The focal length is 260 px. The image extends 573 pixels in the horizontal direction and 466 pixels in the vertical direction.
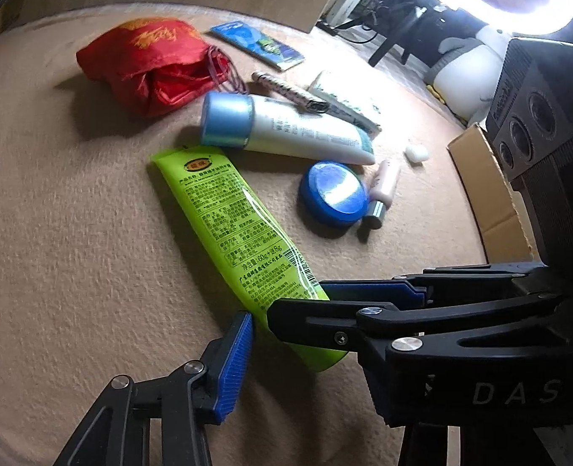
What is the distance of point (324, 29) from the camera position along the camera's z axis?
351mm

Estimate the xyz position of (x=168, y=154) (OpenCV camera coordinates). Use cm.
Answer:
(-7.2, -4.8, 14.2)

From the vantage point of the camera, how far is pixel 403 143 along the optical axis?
0.268 metres

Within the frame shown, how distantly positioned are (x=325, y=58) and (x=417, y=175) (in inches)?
7.67

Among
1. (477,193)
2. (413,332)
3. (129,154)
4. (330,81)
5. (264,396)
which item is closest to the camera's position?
(413,332)

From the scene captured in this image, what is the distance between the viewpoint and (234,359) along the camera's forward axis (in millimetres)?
83

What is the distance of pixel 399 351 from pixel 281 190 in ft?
0.452

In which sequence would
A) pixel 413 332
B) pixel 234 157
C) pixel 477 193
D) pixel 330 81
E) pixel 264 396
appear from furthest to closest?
1. pixel 477 193
2. pixel 330 81
3. pixel 234 157
4. pixel 264 396
5. pixel 413 332

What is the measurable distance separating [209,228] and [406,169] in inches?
8.40

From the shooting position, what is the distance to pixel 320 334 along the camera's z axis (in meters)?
0.088

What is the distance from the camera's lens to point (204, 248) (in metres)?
0.136

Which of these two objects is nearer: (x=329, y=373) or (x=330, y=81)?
(x=329, y=373)

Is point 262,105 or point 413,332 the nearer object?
point 413,332

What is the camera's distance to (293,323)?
100 millimetres

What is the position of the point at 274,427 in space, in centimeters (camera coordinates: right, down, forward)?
(-0.9, 10.2, 10.9)

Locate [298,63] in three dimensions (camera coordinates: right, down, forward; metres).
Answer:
(0.011, -0.195, 0.253)

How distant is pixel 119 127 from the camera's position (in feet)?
0.465

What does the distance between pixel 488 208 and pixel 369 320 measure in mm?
308

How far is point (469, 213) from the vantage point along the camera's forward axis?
28.1cm

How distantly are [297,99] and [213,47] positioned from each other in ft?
0.279

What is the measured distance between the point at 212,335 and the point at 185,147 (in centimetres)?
11.4

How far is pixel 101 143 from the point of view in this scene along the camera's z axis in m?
0.132

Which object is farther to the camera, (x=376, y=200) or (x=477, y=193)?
(x=477, y=193)
